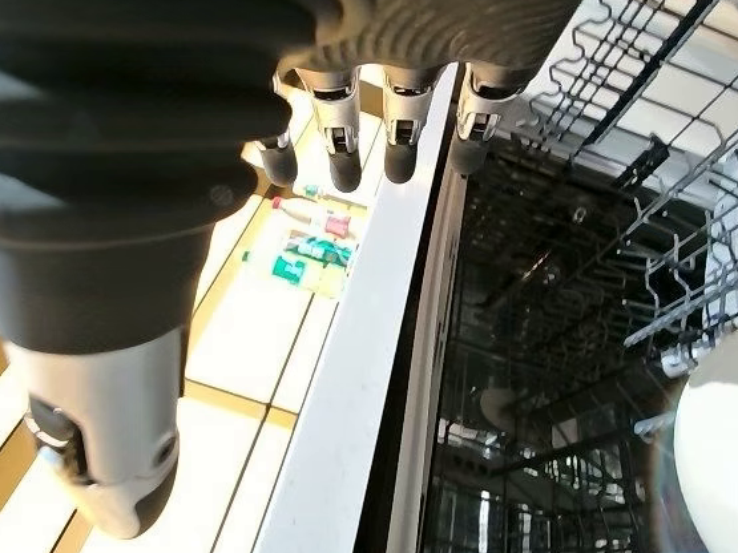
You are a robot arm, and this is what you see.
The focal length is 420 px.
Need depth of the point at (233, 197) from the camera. About 0.063 metres
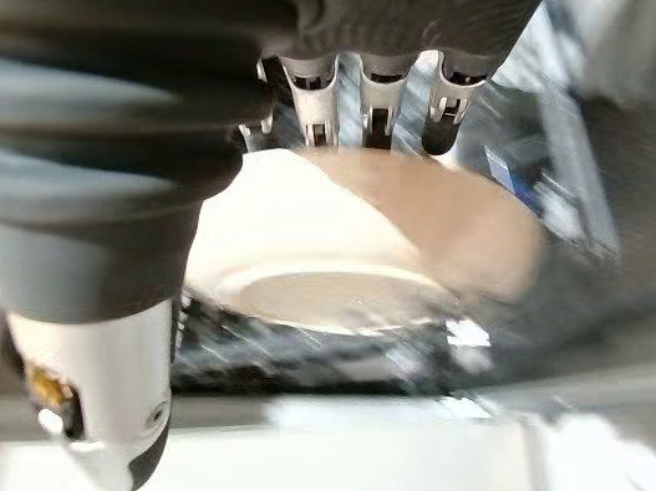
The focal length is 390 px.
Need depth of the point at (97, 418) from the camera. About 0.076 metres
